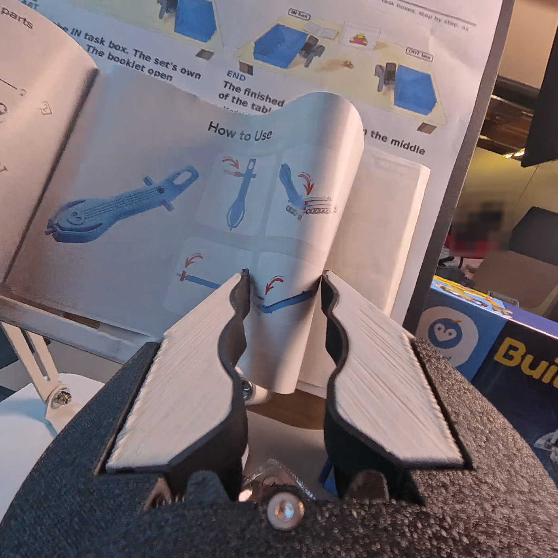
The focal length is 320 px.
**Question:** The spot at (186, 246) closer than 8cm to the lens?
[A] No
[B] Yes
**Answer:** A

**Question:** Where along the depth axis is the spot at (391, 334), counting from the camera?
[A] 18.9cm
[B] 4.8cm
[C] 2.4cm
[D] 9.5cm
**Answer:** D

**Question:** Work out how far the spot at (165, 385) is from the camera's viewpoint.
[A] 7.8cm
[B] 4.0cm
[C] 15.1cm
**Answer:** A

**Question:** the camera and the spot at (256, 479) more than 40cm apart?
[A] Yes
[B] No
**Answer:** B

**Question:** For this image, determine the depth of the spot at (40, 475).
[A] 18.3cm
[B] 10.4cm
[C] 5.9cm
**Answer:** C

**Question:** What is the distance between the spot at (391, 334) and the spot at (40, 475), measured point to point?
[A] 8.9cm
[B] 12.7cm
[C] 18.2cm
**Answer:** A

